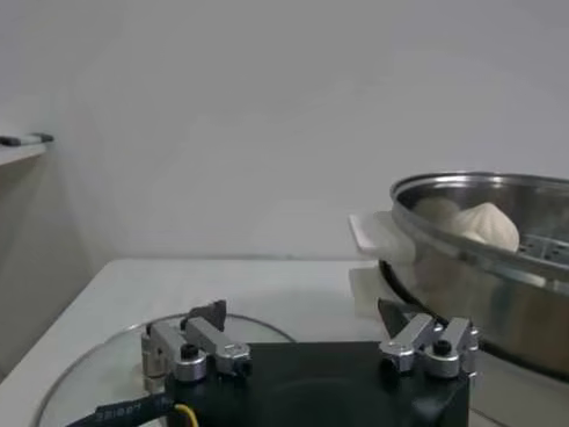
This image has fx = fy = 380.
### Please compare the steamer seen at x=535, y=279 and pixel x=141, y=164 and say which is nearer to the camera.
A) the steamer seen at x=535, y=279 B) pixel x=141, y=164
A) the steamer seen at x=535, y=279

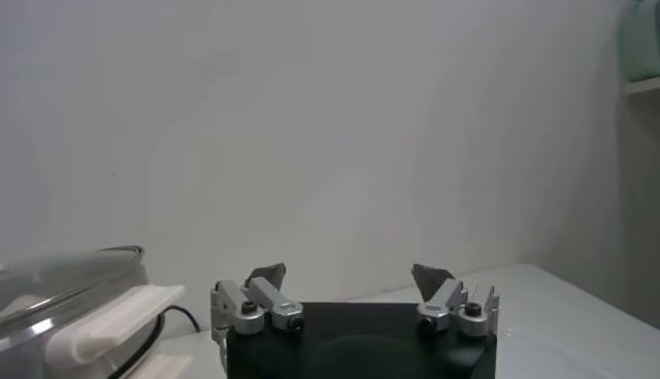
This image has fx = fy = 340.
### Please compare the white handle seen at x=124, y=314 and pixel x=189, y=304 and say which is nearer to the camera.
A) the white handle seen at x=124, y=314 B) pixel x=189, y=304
A) the white handle seen at x=124, y=314

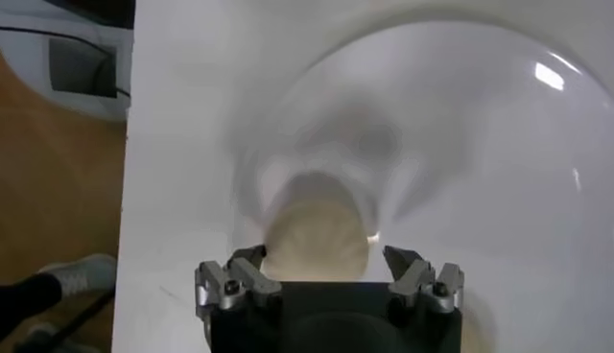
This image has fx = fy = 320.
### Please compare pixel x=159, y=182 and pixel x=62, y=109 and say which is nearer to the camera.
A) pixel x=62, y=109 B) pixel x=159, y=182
B) pixel x=159, y=182

